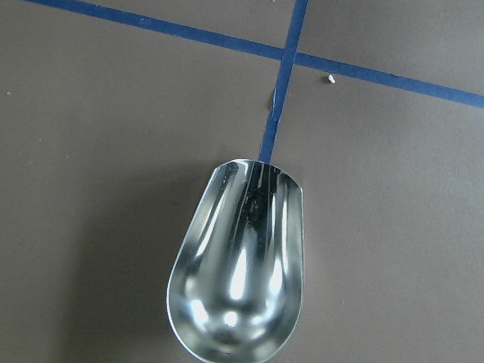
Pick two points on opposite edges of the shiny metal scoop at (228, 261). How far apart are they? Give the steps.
Physical size ~ 9.7 cm
Edge pixels: (176, 261), (303, 261)
Apparent size = 303 - 176 = 127 px
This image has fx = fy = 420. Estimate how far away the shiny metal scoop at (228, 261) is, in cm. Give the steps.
Depth = focal length * physical size / apparent size = 420 * 9.7 / 127 = 32.1 cm
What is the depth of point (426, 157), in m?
0.34
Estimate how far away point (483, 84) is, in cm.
34.5
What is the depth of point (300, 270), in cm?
32.0
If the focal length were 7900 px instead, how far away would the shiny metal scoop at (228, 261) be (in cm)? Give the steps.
Depth = focal length * physical size / apparent size = 7900 * 9.7 / 127 = 603.4 cm
